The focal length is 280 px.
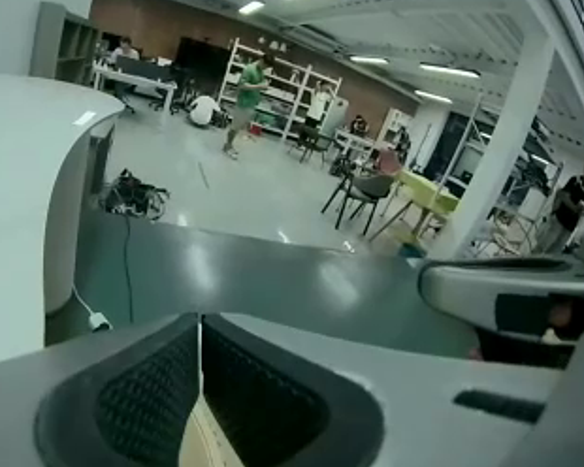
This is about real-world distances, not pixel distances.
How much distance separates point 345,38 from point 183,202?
180.57 inches

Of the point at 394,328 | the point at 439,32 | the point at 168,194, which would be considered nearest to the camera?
the point at 394,328

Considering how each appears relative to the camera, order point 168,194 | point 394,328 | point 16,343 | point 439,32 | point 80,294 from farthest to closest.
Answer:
point 439,32 → point 168,194 → point 394,328 → point 80,294 → point 16,343

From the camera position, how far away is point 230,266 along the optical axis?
150.7 cm

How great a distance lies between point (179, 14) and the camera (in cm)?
383.4

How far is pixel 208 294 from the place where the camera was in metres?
1.266

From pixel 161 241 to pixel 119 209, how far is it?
2.001 ft

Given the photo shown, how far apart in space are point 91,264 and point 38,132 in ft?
2.966

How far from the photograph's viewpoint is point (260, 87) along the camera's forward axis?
3486 mm

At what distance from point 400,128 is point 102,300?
579.6 cm

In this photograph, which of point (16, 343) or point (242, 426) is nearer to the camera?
point (242, 426)

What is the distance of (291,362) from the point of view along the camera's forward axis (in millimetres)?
78

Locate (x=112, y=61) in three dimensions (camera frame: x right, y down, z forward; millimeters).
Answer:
(-2442, -2448, 2972)

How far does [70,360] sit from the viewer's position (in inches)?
2.25

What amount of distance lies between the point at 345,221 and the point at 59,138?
3.511 m

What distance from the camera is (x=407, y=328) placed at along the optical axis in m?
1.813

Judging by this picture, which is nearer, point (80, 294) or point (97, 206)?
point (80, 294)

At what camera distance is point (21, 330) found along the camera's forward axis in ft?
0.386

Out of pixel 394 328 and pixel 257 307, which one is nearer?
pixel 257 307

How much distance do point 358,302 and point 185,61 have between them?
15.992ft

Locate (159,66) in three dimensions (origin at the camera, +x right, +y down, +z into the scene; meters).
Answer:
(-1.772, -2.364, 3.245)

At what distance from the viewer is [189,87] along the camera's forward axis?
455.9 cm

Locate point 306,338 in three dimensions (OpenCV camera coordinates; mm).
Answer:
(5, 33, 92)
